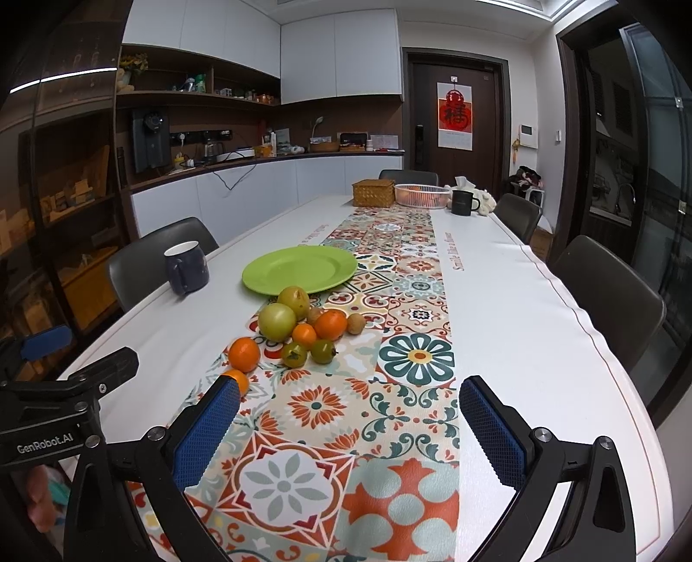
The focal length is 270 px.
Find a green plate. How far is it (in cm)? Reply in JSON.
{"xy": [313, 268], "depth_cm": 53.0}
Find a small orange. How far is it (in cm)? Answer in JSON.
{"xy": [243, 354], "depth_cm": 27.7}
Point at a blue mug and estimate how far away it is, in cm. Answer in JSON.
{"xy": [186, 260], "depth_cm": 43.8}
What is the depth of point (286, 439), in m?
0.218
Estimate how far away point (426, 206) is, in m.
1.056
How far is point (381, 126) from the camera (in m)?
2.002
